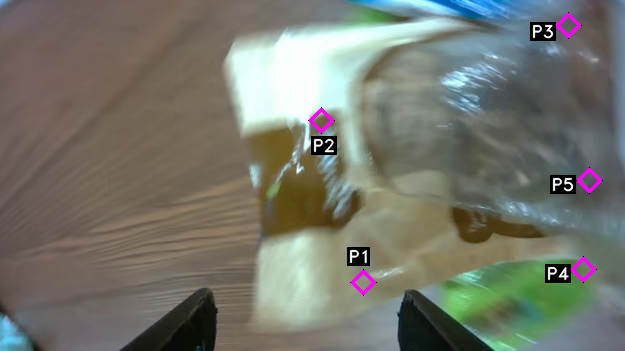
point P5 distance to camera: 7.3 in
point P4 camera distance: 8.0 in
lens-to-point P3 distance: 6.6 in
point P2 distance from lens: 9.0 in
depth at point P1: 10.2 in
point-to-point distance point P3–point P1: 7.7 in
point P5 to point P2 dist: 6.1 in
